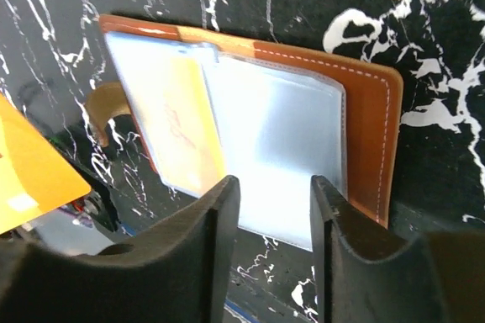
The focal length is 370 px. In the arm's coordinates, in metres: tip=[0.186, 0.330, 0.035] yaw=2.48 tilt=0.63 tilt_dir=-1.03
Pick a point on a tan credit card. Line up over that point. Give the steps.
Tan credit card: pixel (19, 181)
Spot straight below the gripper: (287, 169)
Error right in the image ≈ -0.088 m
Error up in the image ≈ 0.001 m
Image right, in the arm's axes = (cos(yaw), sin(yaw)) = (cos(2.48), sin(2.48)) = (-0.789, 0.614)
Image up, in the arm's axes = (-sin(yaw), cos(yaw)) = (-0.614, -0.789)
Move = error right × image right + error up × image up = -0.088 × (-0.789, 0.614) + 0.001 × (-0.614, -0.789) = (0.069, -0.055) m
New position = tip + move = (0.186, 0.330) + (0.069, -0.055) = (0.255, 0.275) m
Distance to move = √(0.069² + (-0.055)²) = 0.088 m
Lined up before the move (within 0.02 m)? 0.088 ≥ 0.02, so no
